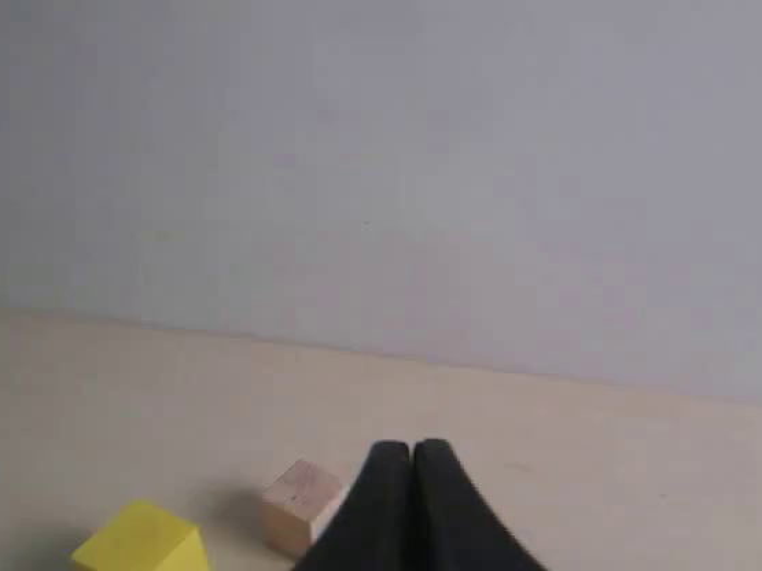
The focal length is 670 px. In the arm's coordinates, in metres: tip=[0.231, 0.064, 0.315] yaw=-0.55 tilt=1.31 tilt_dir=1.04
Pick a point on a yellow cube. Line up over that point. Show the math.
Yellow cube: at (140, 568)
Going straight down, the gripper lands: below the image
Error right in the image: about -0.178 m
Error up in the image: about 0.184 m
Image right, in the arm's axes = (cos(yaw), sin(yaw)) = (cos(-0.55), sin(-0.55)) = (0.853, -0.523)
Image up, in the arm's axes = (-sin(yaw), cos(yaw)) = (0.523, 0.853)
Move = error right * image right + error up * image up = -0.178 * (0.853, -0.523) + 0.184 * (0.523, 0.853) = (-0.056, 0.250) m
Target = tip + move = (0.231, 0.064) + (-0.056, 0.250) = (0.175, 0.314) m
Distance to move = sqrt((-0.056)^2 + 0.250^2) = 0.256 m
Lined up to begin with (within 0.02 m)? 0.256 >= 0.02, so no
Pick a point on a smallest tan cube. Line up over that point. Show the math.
Smallest tan cube: at (302, 500)
Going straight down, the gripper lands: below the image
Error right in the image: about -0.083 m
Error up in the image: about 0.253 m
Image right, in the arm's axes = (cos(yaw), sin(yaw)) = (cos(-0.55), sin(-0.55)) = (0.853, -0.523)
Image up, in the arm's axes = (-sin(yaw), cos(yaw)) = (0.523, 0.853)
Move = error right * image right + error up * image up = -0.083 * (0.853, -0.523) + 0.253 * (0.523, 0.853) = (0.062, 0.259) m
Target = tip + move = (0.231, 0.064) + (0.062, 0.259) = (0.293, 0.323) m
Distance to move = sqrt(0.062^2 + 0.259^2) = 0.266 m
Lined up to begin with (within 0.02 m)? 0.266 >= 0.02, so no
